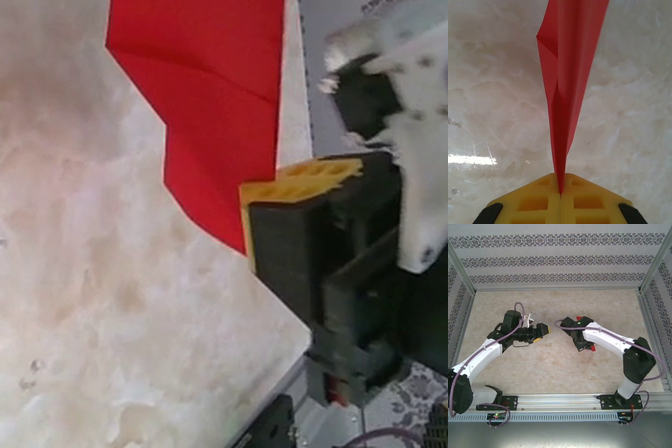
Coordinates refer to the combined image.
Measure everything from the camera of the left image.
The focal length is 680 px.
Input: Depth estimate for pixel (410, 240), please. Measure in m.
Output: approx. 0.221 metres
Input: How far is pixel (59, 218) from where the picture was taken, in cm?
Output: approx. 35.8 centimetres
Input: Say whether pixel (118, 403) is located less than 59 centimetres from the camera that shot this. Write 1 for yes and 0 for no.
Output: 1
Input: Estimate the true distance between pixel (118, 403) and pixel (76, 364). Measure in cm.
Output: approx. 4.9 centimetres
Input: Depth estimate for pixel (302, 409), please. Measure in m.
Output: approx. 0.665 metres
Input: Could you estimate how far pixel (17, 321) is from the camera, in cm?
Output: approx. 33.2 centimetres
